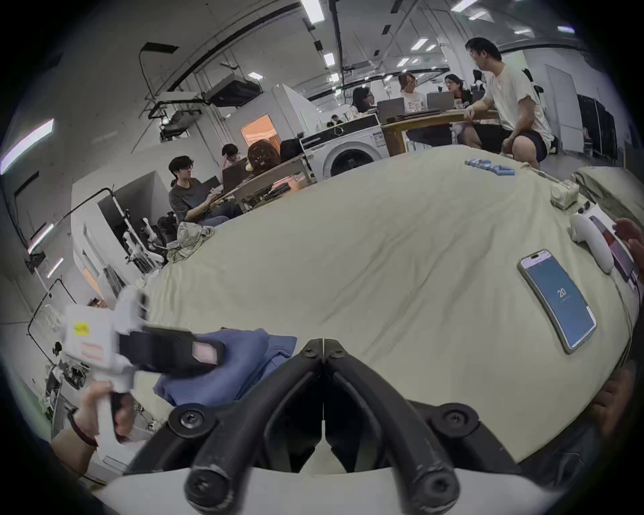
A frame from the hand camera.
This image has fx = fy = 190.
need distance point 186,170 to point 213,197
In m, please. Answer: Estimated: 0.466 meters.
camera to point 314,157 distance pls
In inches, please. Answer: It's roughly 49.9 inches from the lens.
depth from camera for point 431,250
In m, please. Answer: I'd say 0.269 meters.
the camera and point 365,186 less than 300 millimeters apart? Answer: No
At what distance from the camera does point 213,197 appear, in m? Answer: Roughly 1.491 meters from the viewpoint.
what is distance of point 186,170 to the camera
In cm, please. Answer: Its depth is about 142.3 centimeters.
